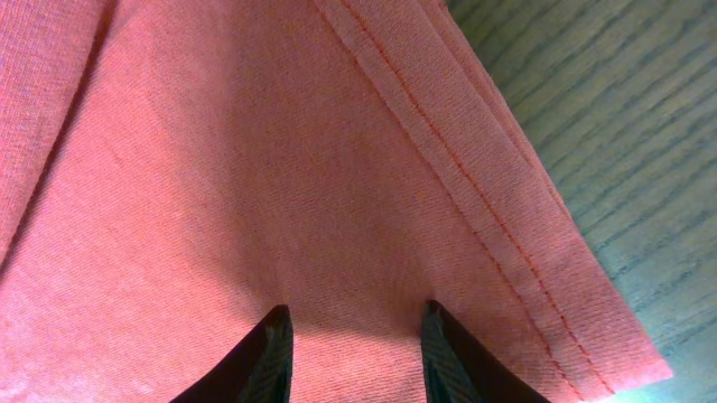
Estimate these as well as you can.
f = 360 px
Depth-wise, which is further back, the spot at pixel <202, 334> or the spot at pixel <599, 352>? The spot at pixel <202, 334>.
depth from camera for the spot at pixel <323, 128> Approximately 93 millimetres.
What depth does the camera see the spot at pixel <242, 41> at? Approximately 90 millimetres.
